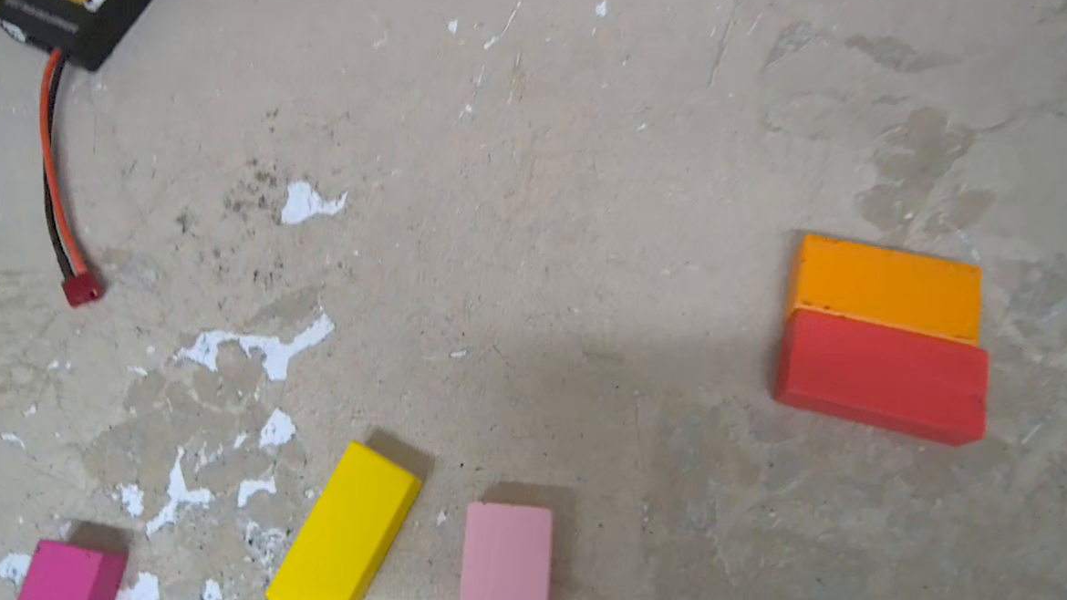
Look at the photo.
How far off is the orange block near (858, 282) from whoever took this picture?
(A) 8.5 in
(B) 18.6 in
A
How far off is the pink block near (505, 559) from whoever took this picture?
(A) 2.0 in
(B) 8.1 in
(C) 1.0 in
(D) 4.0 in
B
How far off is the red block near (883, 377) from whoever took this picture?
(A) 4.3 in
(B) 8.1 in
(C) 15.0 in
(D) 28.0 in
B
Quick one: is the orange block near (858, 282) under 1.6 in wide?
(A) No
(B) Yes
B
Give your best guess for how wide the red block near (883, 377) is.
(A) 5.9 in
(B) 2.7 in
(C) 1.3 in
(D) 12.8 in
C
